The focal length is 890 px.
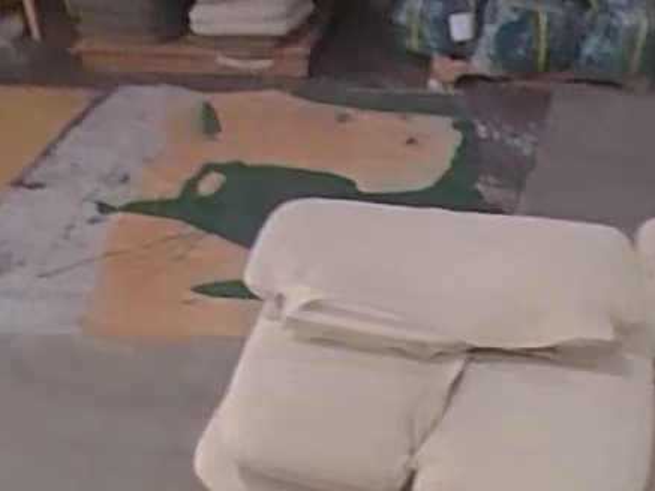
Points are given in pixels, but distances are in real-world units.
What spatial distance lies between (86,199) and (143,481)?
1214mm

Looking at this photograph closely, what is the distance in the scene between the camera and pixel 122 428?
79.60 inches

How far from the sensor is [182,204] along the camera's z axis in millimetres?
2939

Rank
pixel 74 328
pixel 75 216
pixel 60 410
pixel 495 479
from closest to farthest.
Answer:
1. pixel 495 479
2. pixel 60 410
3. pixel 74 328
4. pixel 75 216

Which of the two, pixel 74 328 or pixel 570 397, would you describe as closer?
pixel 570 397

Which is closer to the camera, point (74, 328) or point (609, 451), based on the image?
point (609, 451)

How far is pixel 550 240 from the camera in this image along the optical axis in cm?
102.3

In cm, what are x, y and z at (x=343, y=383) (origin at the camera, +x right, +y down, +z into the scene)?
(1.7, 14.4, 91.9)

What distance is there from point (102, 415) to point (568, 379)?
1.39 meters

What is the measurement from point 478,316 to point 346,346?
0.15 metres

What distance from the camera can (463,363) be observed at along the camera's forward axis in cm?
95.2

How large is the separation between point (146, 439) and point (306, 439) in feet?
4.02

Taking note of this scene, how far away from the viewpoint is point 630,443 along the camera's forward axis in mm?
847

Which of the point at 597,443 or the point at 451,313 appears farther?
the point at 451,313

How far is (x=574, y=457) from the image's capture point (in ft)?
2.75

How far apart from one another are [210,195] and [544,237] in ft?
6.55

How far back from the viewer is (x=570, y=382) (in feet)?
3.04

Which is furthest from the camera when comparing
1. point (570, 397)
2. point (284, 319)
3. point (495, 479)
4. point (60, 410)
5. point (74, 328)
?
point (74, 328)

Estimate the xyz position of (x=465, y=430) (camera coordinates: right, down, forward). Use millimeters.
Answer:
(136, 182, 868)

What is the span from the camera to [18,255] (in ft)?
8.47

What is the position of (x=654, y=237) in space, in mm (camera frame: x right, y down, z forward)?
(574, -14, 1536)

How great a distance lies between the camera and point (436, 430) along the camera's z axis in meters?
0.86

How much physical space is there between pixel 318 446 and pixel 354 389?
88 millimetres
